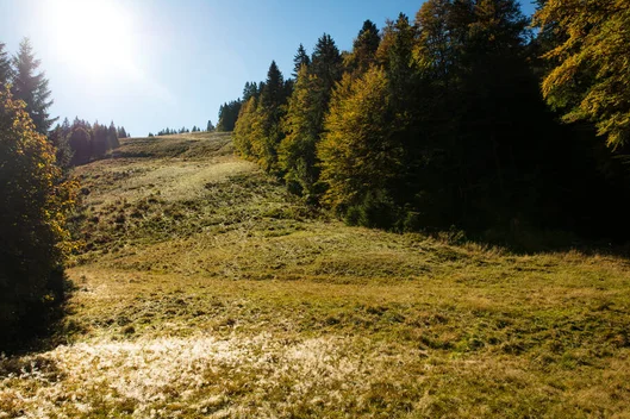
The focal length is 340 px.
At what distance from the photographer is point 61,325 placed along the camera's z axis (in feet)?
50.9

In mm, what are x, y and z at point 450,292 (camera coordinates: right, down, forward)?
(6922, 4235, 17788)

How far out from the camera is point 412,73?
116 feet

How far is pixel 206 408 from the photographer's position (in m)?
7.49

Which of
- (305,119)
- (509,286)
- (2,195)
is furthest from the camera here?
(305,119)

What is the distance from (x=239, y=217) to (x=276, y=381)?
32036 mm

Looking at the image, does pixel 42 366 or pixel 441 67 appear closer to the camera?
pixel 42 366

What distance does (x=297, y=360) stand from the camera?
10536 millimetres

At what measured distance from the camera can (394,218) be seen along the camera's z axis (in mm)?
33550

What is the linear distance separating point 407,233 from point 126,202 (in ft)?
124

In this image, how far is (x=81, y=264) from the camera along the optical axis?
2952cm

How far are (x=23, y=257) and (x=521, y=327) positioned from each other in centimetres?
1998

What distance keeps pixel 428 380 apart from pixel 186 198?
44293mm

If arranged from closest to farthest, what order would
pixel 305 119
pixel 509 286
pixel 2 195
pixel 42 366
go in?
pixel 42 366 < pixel 2 195 < pixel 509 286 < pixel 305 119

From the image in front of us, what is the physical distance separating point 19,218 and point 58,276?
8.48 meters

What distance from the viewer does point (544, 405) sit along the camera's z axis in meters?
7.60

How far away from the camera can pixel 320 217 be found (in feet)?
129

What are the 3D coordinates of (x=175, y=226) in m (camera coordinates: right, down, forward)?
(-15.75, 1.93, 37.62)

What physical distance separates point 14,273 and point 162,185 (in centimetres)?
4524

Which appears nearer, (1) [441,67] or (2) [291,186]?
(1) [441,67]

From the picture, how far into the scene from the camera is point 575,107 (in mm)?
22742

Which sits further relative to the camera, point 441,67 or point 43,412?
point 441,67

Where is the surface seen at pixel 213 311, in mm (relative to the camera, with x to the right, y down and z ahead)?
(-4951, 4947, 16360)
